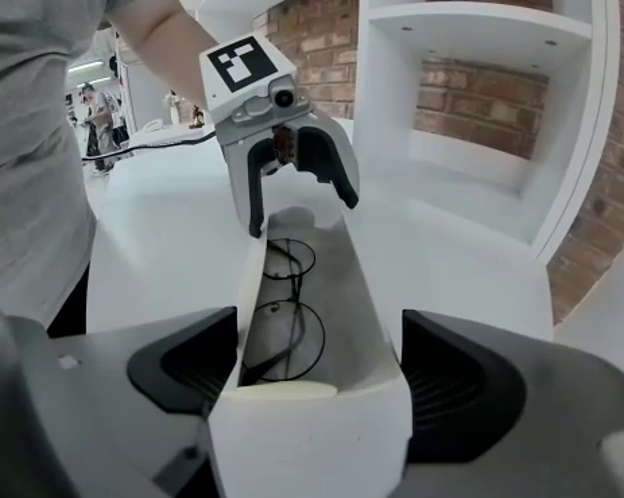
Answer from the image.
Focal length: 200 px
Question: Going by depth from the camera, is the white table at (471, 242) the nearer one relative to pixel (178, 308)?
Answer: no

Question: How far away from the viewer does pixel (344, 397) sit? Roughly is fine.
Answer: Depth: 10 centimetres.

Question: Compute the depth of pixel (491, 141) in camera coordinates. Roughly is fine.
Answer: 32 centimetres from the camera.

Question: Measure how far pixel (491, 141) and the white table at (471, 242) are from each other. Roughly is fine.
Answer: The distance is about 35 centimetres.

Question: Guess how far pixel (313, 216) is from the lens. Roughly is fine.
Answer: Close to 25 centimetres.

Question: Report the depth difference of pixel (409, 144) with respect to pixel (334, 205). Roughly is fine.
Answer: Roughly 14 centimetres.

